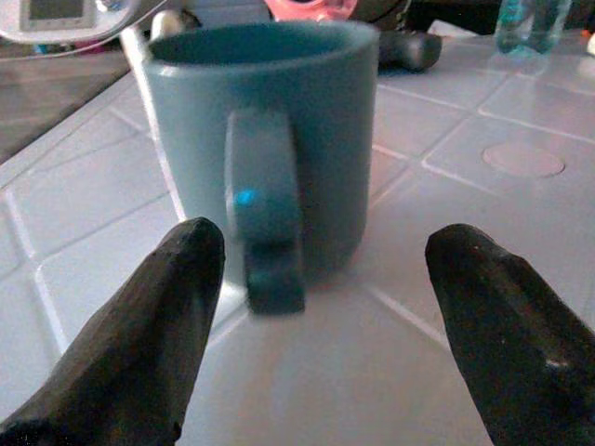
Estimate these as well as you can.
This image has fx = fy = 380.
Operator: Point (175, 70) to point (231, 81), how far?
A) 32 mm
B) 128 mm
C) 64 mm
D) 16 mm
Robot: D
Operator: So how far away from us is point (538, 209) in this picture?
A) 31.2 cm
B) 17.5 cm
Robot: B
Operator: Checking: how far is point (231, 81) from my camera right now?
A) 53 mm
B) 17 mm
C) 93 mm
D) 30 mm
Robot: C
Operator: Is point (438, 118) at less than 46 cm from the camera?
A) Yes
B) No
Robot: A
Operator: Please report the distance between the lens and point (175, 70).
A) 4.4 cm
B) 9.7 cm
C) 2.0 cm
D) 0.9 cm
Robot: B
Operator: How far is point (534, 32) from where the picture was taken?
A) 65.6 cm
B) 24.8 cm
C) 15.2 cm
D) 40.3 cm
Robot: D
